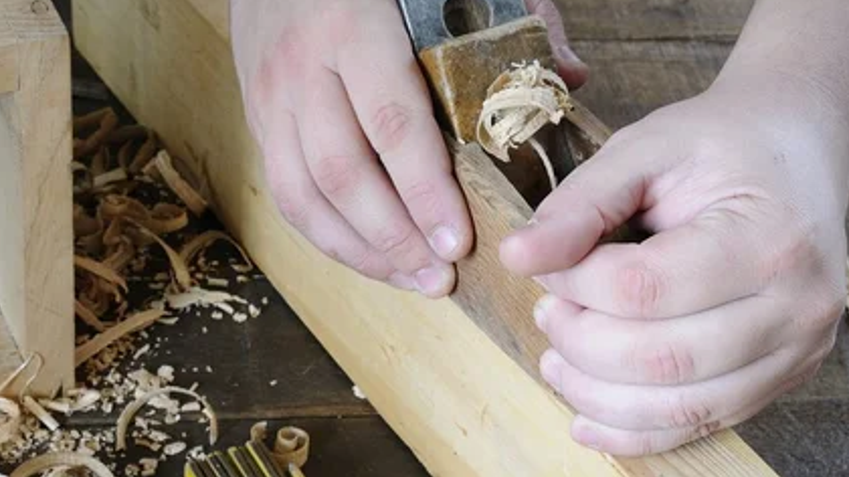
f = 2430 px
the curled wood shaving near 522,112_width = 2.9 cm.
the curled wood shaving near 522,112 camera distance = 69.6 cm.
